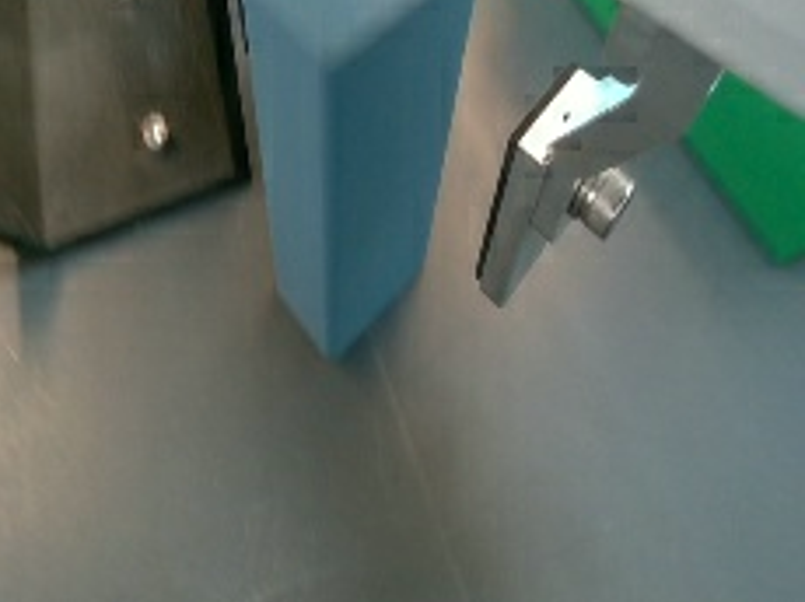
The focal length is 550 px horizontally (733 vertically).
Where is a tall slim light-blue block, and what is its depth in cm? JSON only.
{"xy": [358, 15], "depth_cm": 11.0}
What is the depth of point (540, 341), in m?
0.190
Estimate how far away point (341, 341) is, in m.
0.179
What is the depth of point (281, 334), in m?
0.189
